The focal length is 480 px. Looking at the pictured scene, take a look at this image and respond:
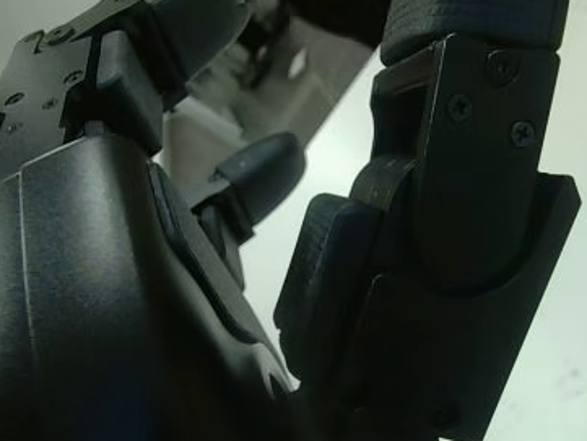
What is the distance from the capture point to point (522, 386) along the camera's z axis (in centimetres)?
23.9

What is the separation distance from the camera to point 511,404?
0.238 metres

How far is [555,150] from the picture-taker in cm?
30.0

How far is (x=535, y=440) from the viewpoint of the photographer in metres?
0.221
